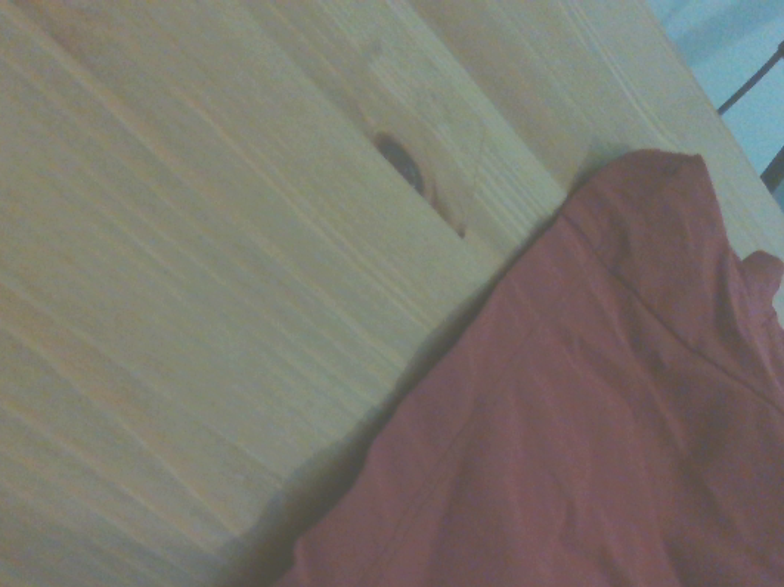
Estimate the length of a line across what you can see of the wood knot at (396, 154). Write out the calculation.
Real size ≈ 1.9 cm
Edge pixels: (378, 134), (425, 186)
Size in the image = √((425 - 378)² + (186 - 134)²) = 70 px
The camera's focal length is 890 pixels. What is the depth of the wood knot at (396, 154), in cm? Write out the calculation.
Distance = focal length × real size / size in the image = 890 × 1.9 / 70 = 24.2 cm
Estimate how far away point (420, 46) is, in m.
0.254
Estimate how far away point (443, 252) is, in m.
0.235
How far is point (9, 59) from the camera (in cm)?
15.3
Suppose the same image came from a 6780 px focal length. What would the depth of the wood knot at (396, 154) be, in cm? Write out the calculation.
Distance = focal length × real size / size in the image = 6780 × 1.9 / 70 = 184.0 cm
